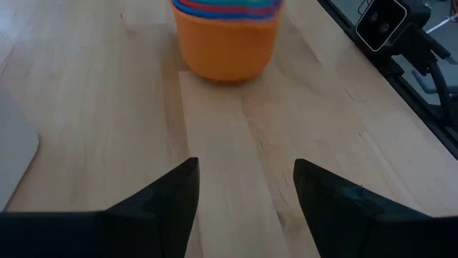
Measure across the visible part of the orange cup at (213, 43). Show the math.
True size ≈ 7.1 cm
Opposite edges: (179, 40), (273, 49)
Size in pixels = √((273 - 179)² + (49 - 40)²) = 94 px
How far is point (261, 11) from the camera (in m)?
0.145
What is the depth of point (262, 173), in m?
0.151
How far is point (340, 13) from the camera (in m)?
0.285
